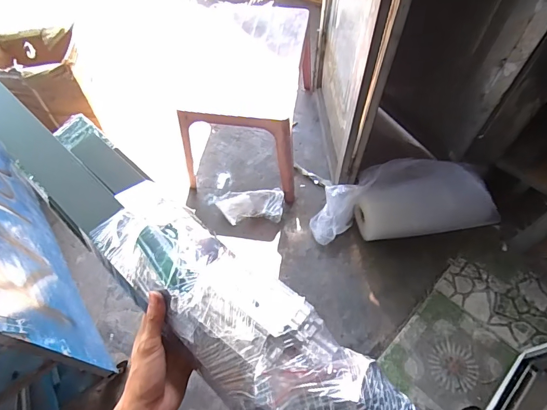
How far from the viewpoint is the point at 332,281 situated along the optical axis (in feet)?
5.346

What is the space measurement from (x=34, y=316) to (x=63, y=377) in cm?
40.2

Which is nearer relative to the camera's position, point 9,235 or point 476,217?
point 9,235

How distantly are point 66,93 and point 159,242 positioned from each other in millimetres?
1455

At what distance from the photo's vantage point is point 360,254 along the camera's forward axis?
5.474ft

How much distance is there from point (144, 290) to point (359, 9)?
1122mm

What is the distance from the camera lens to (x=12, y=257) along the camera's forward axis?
1.059 meters

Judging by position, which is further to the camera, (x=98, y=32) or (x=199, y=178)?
(x=199, y=178)

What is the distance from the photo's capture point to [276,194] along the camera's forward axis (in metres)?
1.762

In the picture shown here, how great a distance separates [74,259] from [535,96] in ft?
5.904

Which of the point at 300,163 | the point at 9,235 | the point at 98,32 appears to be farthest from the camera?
the point at 300,163

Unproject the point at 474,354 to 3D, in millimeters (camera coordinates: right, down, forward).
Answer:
(708, 528, 1474)

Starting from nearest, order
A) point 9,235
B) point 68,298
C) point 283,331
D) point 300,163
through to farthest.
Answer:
1. point 283,331
2. point 9,235
3. point 68,298
4. point 300,163

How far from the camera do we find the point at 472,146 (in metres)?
1.589

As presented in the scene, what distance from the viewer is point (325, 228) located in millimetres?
1651

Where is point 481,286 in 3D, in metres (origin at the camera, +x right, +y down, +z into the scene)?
(0.783, 0.309, 1.579)

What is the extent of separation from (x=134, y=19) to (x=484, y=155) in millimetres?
1486

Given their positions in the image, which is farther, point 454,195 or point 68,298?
point 454,195

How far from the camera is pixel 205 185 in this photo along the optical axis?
1867 millimetres

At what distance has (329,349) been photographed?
43.2 centimetres

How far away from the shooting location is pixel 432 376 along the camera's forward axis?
1442 millimetres

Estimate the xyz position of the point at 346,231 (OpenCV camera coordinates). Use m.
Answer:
(0.295, 0.110, 1.673)

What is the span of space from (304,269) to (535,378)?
81.1 cm
